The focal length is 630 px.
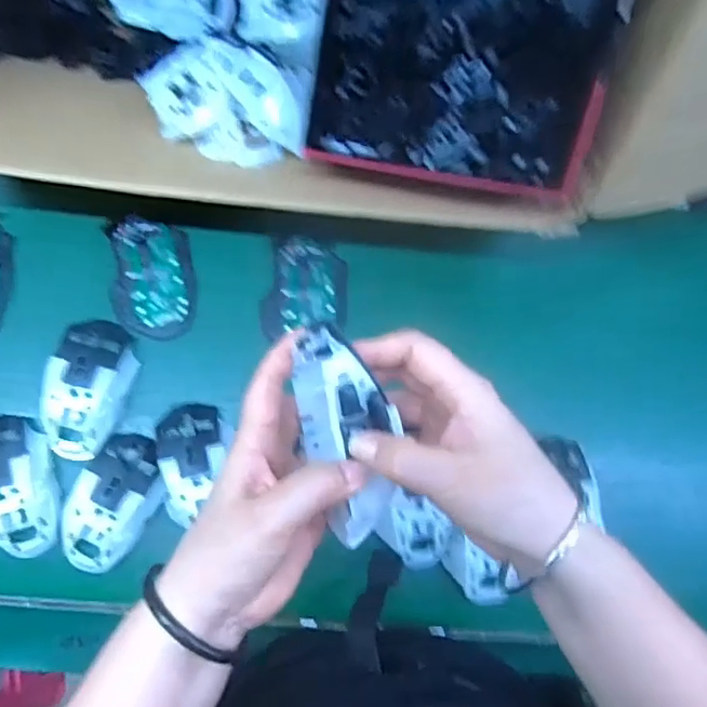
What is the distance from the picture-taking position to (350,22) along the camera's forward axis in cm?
46.9

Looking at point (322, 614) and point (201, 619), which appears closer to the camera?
point (201, 619)

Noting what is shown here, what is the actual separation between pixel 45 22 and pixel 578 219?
0.472 meters

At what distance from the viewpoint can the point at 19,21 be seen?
525mm

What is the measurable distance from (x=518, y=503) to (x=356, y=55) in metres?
0.346

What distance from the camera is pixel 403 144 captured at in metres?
0.474

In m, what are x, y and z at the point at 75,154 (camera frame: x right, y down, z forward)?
(-0.234, -0.167, 0.517)

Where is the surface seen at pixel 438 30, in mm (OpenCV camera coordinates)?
(60, -233, 471)

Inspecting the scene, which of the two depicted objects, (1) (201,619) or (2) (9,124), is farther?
(2) (9,124)

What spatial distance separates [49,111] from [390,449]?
439 mm

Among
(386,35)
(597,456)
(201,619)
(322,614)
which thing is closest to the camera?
(201,619)

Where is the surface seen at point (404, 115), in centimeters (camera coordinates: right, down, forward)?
(3.7, -17.4, 47.3)

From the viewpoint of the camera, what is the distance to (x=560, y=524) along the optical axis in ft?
0.935

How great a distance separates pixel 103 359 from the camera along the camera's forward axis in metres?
0.504

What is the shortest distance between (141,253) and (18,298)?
0.275 meters

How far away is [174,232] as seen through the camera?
562 mm

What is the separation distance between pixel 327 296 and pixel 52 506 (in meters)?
0.291

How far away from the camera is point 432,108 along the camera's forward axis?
0.471 metres

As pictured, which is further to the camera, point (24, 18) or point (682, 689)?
point (24, 18)

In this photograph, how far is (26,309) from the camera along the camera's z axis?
72.4 centimetres

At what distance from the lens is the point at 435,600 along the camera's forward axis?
1.804 ft

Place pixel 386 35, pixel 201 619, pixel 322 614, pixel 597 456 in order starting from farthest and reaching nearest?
pixel 597 456 > pixel 322 614 > pixel 386 35 > pixel 201 619

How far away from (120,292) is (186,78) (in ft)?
0.607
